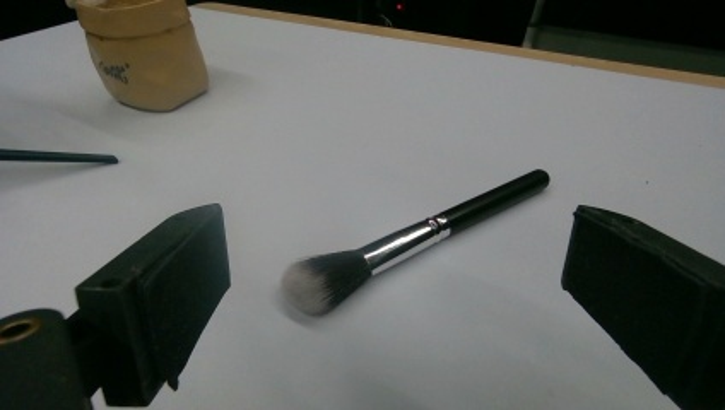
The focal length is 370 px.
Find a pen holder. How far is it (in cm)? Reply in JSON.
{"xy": [147, 57], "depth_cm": 26.6}
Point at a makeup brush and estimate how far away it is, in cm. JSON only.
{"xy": [325, 277], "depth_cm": 14.8}
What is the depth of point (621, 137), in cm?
24.9
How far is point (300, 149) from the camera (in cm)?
24.8
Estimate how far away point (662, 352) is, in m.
0.07
